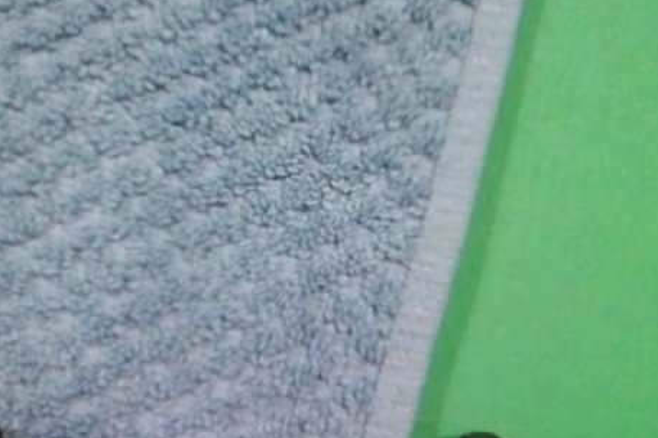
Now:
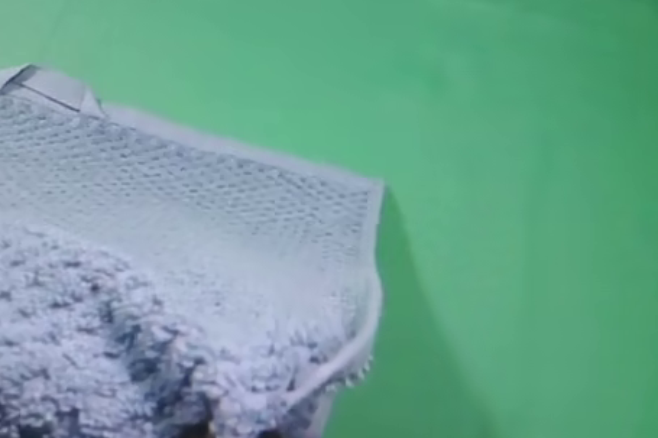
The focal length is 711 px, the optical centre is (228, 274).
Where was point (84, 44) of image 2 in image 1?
out of view
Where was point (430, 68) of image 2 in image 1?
out of view
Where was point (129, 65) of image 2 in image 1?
out of view
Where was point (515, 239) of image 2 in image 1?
out of view
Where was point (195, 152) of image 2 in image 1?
out of view
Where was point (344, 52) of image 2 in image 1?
out of view
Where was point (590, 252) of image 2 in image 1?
out of view
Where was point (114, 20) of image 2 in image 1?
out of view
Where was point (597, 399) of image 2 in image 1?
out of view
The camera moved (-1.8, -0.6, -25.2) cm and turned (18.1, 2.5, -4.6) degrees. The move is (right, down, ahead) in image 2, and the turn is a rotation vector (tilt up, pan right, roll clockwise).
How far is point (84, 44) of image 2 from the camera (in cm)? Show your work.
Match in image 1: out of view, so can't triangulate
Depth by eye ≈ 43.6 cm
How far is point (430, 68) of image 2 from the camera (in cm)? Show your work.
Match in image 1: out of view, so can't triangulate
Depth by eye ≈ 43.6 cm
